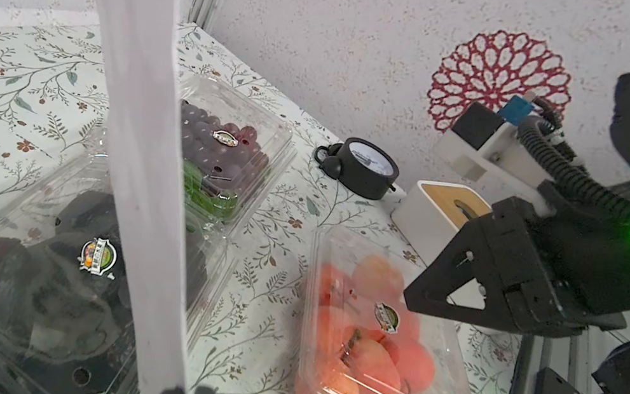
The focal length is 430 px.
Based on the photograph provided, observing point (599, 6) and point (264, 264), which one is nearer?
point (264, 264)

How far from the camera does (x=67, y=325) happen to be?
0.21 meters

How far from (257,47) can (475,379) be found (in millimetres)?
638

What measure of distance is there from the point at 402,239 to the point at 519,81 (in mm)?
272

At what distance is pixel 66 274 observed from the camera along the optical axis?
22.4cm

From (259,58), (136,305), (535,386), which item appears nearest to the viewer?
(136,305)

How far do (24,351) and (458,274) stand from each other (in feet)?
0.87

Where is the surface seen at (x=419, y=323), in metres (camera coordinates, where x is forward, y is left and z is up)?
(0.417, -0.083, -0.102)

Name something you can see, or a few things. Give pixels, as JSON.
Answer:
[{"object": "sticker sheet", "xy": [146, 120]}]

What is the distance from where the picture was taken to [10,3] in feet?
1.66

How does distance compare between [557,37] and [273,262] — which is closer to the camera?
[273,262]

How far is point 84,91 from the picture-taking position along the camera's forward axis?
0.47 m

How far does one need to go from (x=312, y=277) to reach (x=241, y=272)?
7.1 centimetres

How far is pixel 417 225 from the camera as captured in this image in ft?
1.99

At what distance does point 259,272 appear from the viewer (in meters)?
0.43

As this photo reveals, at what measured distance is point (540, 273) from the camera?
0.27 meters

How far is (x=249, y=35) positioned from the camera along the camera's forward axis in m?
0.85

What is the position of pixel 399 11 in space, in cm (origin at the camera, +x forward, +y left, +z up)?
(72.3, -12.5, 27.9)
